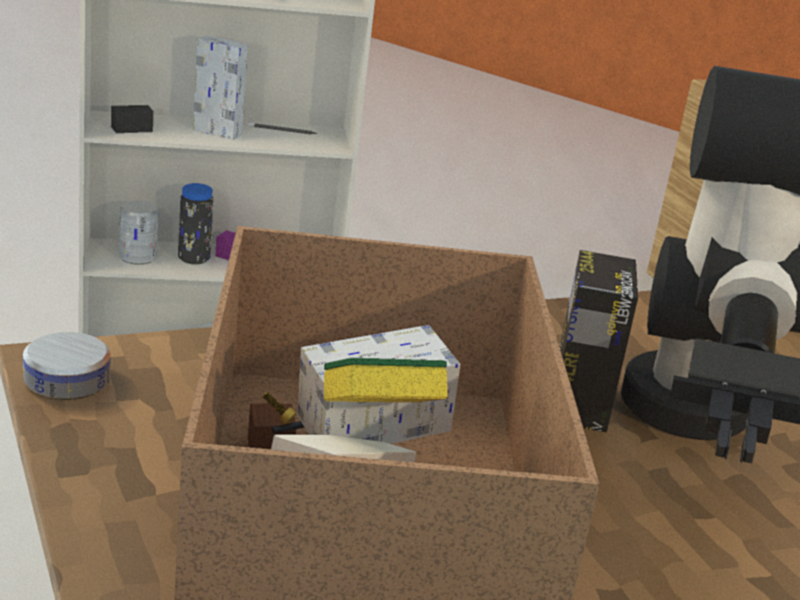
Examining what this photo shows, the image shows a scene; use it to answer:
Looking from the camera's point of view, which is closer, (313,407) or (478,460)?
(313,407)

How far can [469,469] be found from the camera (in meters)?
0.87

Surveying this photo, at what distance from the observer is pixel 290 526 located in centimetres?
88.0

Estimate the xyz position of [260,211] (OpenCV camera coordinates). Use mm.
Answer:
(-289, -183, 2491)

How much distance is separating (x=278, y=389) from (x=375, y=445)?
242 mm

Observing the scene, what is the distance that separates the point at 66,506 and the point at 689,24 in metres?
3.89

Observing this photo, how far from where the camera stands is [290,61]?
2.36m

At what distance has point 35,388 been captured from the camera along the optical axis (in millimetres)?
1189

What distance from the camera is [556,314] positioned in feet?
4.94

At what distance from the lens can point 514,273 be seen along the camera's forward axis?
1229mm

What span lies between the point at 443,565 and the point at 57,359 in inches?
19.47

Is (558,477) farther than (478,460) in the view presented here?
No

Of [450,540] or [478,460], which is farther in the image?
[478,460]

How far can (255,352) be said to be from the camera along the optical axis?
49.70 inches

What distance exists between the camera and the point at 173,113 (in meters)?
2.37

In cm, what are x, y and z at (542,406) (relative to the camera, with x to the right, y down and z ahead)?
(12.7, 9.5, 106.8)

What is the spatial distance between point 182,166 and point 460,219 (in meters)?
1.29
